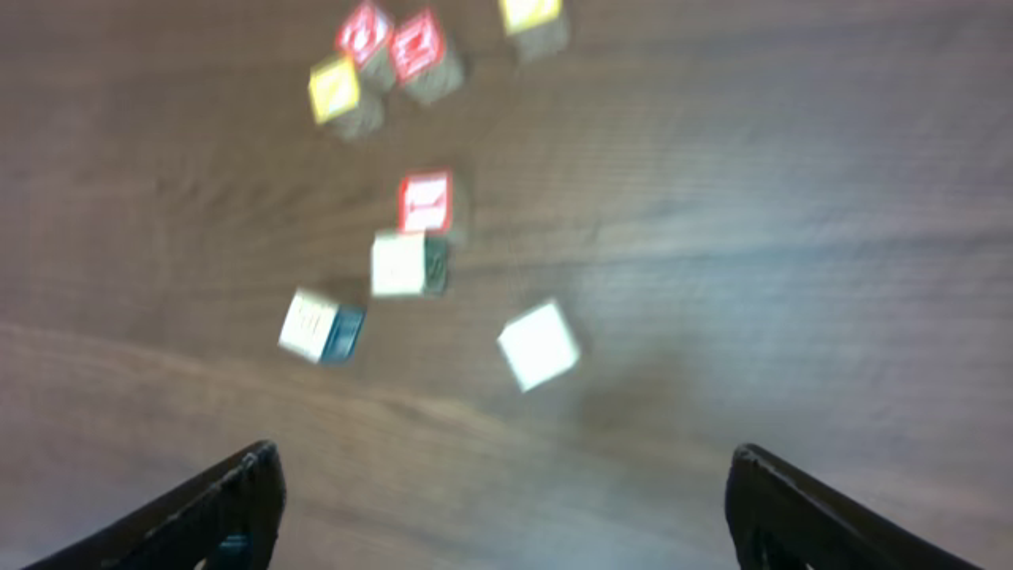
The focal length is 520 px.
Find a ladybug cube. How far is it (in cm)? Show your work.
Pixel: (364, 38)
Endpoints: (356, 66), (393, 29)
Apparent span = sqrt((393 - 356)^2 + (66 - 29)^2) = 52 px
Physical span: about 3.0 cm
Depth = focal length * physical span / apparent span = 520 * 3.0 / 52 = 30.0 cm
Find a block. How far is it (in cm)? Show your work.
Pixel: (322, 326)
Endpoints: (287, 318), (354, 341)
Apparent span = sqrt((354 - 287)^2 + (341 - 318)^2) = 71 px
Physical span: about 4.0 cm
Depth = focal length * physical span / apparent span = 520 * 4.0 / 71 = 29.3 cm
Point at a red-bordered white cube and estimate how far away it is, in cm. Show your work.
Pixel: (420, 41)
Endpoints: (392, 60), (441, 31)
Apparent span = sqrt((441 - 392)^2 + (60 - 31)^2) = 57 px
Physical span: about 3.2 cm
Depth = focal length * physical span / apparent span = 520 * 3.2 / 57 = 29.2 cm
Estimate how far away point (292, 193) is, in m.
0.34
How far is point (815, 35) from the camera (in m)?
0.25
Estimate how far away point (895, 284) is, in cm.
23.1
